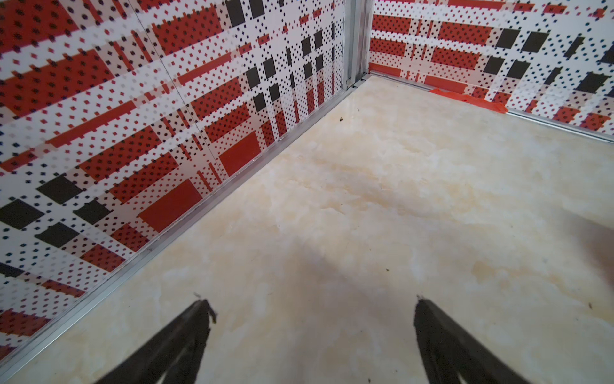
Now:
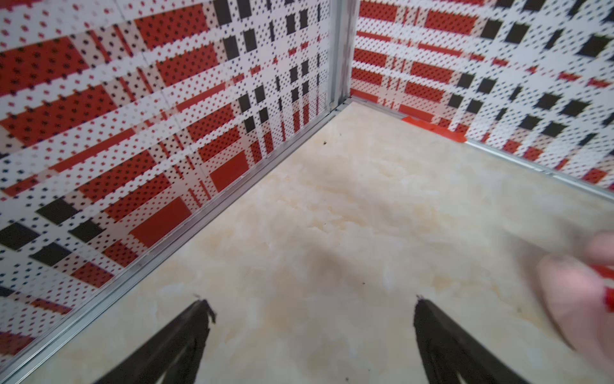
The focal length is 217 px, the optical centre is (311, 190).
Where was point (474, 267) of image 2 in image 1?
[526, 252]
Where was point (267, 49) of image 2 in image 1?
[276, 15]
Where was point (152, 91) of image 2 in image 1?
[150, 60]
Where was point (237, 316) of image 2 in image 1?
[244, 303]
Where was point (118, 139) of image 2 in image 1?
[118, 112]
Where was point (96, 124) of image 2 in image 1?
[92, 96]
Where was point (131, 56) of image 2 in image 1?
[125, 17]
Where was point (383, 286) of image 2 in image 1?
[411, 274]
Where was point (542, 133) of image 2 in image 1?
[608, 95]
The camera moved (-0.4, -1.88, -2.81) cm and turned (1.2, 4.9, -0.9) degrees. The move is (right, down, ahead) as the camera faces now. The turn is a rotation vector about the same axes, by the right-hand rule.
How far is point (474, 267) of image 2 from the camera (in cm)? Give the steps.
Match in image 1: (526, 252)
Lens distortion: small
Without the rotation = (526, 252) rotated by (-1.2, -4.9, 0.9) degrees = (492, 255)
Disparity in x = 492 − 474 = 18 px
Pixels from centre = 492 − 311 = 181 px
Depth = (focal length × move right − pixels from centre × move ahead) / disparity = (217 × (-0.4) − 181 × (-2.81)) / 18 = (-86.8 − (-508.61)) / 18 = 421.81 / 18 = 23.4 cm
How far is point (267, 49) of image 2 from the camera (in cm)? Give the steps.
Match in image 1: (276, 15)
Lens distortion: small, but non-square pixels can throw off triangulation
Estimated depth ≈ 30.8 cm
